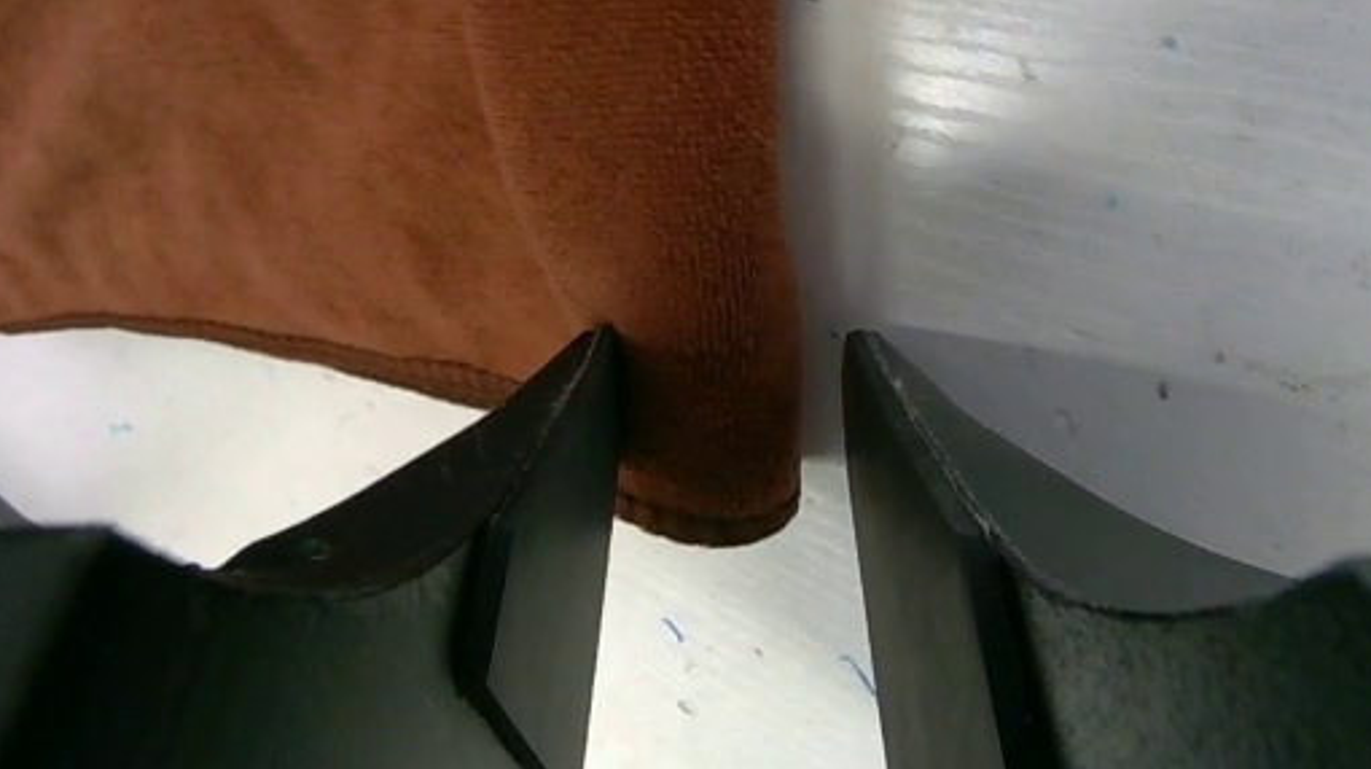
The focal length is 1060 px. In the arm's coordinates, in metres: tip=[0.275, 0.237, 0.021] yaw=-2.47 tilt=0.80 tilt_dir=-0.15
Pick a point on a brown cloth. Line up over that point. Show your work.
Brown cloth: at (348, 44)
Going straight down, the gripper lands at: (732, 356)
Offset right in the image ≈ -0.080 m
Offset up in the image ≈ 0.038 m
Image right, in the arm's axes = (cos(yaw), sin(yaw)) = (cos(-2.47), sin(-2.47)) = (-0.783, -0.622)
Image up, in the arm's axes = (-sin(yaw), cos(yaw)) = (0.622, -0.783)
Move = offset right · image right + offset up · image up = -0.080 · (-0.783, -0.622) + 0.038 · (0.622, -0.783) = (0.086, 0.020) m
Target = tip + move = (0.275, 0.237) + (0.086, 0.020) = (0.361, 0.257) m
Distance to move = √(0.086² + 0.020²) = 0.088 m
Lined up before the move (within 0.02 m)? 0.088 ≥ 0.02, so no
